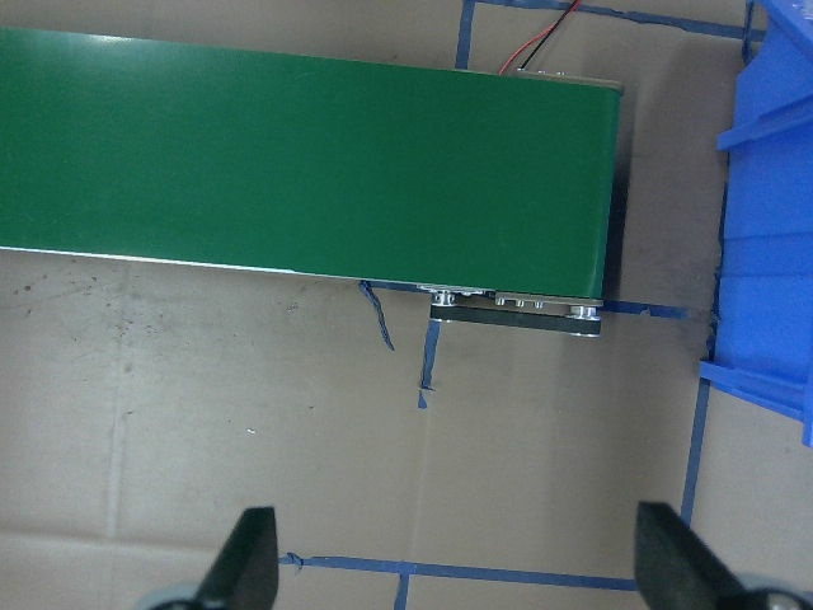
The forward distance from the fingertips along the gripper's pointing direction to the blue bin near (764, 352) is 10.7 inches.
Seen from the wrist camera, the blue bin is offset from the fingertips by 9.7 inches right.
